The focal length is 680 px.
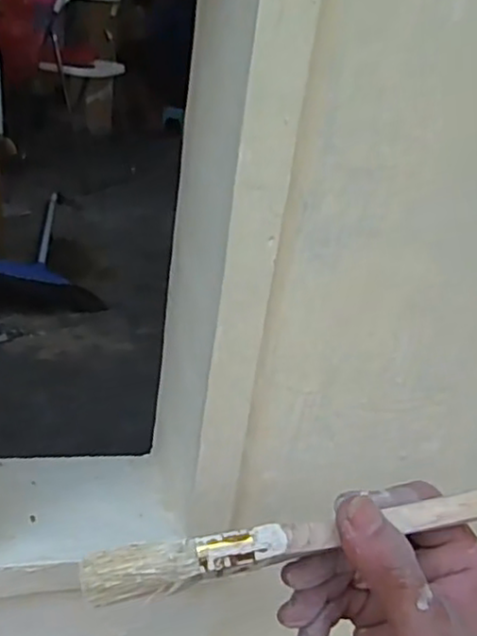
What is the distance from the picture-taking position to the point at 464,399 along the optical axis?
0.50 metres

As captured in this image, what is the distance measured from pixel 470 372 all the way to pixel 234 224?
21.3 centimetres

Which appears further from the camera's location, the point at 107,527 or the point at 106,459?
the point at 106,459

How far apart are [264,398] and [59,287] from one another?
1317 millimetres

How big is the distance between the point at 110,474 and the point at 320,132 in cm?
31.1

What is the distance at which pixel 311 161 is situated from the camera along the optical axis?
400mm

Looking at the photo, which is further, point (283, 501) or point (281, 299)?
point (283, 501)

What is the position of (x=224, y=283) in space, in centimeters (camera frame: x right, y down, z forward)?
(-0.9, -1.8, 40.2)

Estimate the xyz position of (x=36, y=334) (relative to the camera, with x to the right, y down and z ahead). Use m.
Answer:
(-0.453, 0.038, 1.491)

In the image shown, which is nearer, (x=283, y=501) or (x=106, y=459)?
(x=283, y=501)

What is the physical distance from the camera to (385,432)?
1.609 ft

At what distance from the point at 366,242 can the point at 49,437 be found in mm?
815

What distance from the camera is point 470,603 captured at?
273 mm

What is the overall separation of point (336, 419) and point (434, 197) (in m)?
0.15

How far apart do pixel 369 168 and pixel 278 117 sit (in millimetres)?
68

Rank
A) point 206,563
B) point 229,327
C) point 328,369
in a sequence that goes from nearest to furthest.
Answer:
point 206,563
point 229,327
point 328,369

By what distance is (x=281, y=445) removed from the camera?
0.47 m

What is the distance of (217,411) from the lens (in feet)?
1.41

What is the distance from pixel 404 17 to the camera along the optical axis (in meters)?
0.39

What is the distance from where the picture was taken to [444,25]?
1.286 feet

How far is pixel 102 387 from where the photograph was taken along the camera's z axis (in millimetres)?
1321

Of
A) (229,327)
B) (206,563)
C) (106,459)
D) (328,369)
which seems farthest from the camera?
(106,459)

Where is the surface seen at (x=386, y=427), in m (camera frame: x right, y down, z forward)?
(0.105, 0.080, 0.490)
